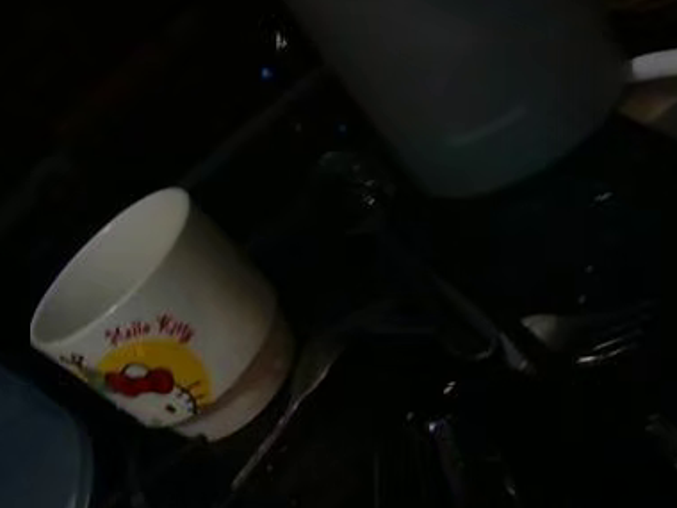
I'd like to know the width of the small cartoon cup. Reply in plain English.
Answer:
Looks like 4.4 in.
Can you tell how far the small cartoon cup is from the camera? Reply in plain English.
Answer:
That's 10.7 in.
